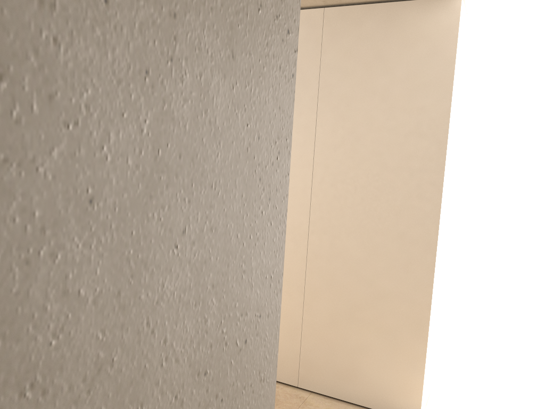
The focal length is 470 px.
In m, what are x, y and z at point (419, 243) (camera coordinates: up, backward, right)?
(-0.23, -2.77, 0.86)

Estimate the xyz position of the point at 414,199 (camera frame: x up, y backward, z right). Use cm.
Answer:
(3, -276, 83)

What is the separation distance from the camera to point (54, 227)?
244mm

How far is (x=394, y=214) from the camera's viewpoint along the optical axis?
9.26ft

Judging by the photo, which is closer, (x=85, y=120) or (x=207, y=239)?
(x=85, y=120)

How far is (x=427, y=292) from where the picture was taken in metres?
2.77

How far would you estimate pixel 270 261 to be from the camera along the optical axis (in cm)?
48

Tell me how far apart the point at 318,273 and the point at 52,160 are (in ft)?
9.49

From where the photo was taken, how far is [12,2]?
21cm

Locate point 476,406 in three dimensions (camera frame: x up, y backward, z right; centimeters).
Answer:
(-133, -310, 134)

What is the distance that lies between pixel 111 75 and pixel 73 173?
0.06 metres

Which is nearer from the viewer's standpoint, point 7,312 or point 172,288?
point 7,312

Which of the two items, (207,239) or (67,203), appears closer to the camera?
(67,203)

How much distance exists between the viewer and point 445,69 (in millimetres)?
2640

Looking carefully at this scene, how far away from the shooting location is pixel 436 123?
268cm

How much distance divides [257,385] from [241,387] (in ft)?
0.12

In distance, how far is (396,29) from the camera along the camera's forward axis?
108 inches

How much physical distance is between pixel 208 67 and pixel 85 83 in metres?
0.12

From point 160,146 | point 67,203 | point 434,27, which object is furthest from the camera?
point 434,27

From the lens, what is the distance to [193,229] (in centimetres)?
36

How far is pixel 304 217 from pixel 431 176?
836 mm

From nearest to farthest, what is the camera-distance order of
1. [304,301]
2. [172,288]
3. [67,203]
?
[67,203], [172,288], [304,301]

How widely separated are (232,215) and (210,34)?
0.48ft
